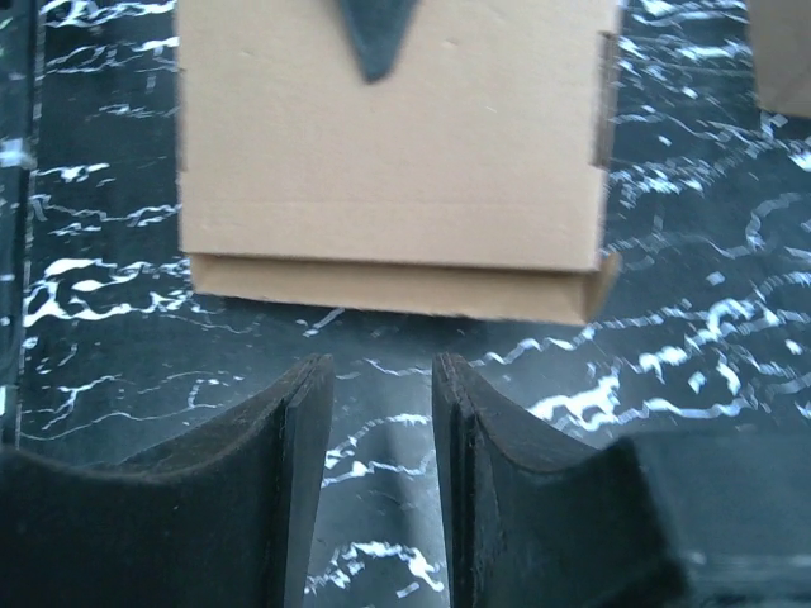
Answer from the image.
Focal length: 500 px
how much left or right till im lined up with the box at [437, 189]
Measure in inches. Probably 0.9 in to the right.
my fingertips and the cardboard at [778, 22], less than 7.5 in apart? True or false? false
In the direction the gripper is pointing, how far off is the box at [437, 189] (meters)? 0.092 m.
